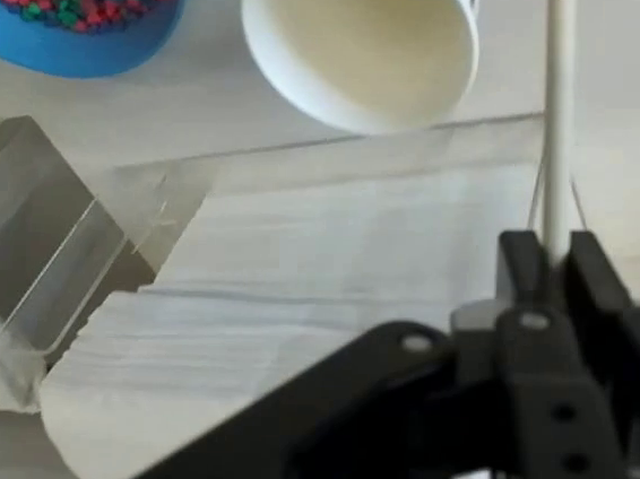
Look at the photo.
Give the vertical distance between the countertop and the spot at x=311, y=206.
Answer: 2.9cm
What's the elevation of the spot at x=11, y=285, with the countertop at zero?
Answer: 9.2cm
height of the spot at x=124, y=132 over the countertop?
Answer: 0.0cm
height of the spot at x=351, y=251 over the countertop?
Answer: 7.2cm
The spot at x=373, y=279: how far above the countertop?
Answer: 9.6cm
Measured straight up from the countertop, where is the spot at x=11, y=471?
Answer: 15.0cm
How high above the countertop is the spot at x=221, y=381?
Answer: 17.0cm
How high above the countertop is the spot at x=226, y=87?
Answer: 0.0cm
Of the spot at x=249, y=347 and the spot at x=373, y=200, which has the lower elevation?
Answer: the spot at x=373, y=200
